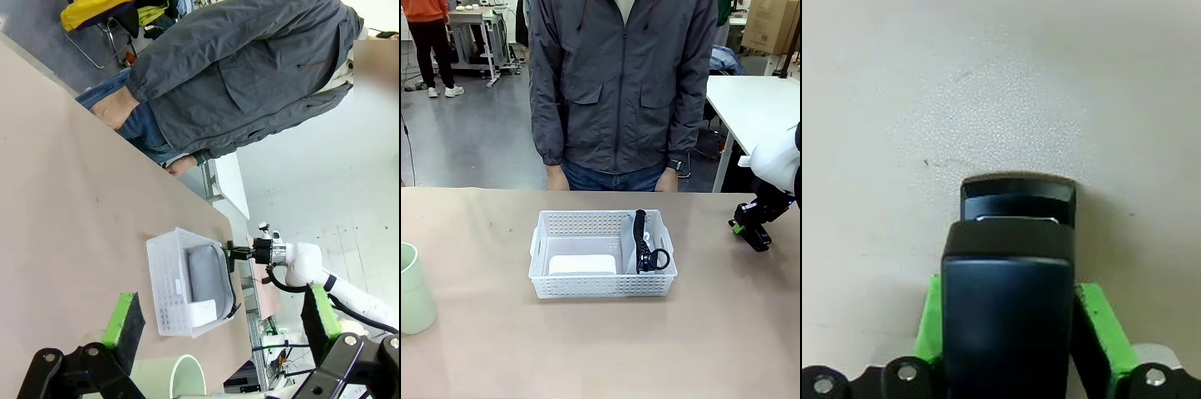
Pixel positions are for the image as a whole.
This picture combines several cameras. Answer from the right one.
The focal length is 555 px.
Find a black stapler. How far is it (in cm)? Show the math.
Location: (1013, 272)
Opposite edges: (942, 331), (1070, 331)
Size in the image = 1070 - 942 = 128 px
True size: about 2.5 cm
Depth = focal length * true size / size in the image = 555 * 2.5 / 128 = 10.8 cm
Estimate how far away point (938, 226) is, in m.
0.171
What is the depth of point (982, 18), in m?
0.161
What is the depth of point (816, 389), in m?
0.094
